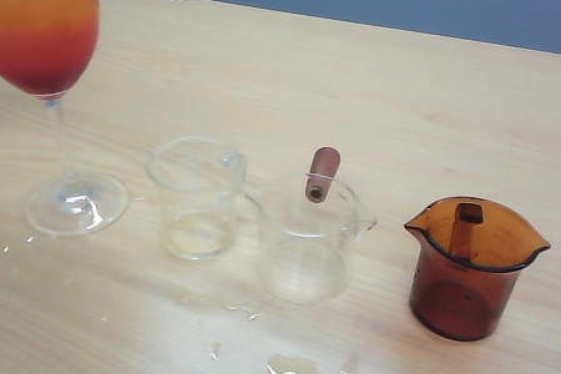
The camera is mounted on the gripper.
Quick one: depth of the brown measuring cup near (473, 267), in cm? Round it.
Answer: 28
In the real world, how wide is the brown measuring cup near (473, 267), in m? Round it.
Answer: 0.06
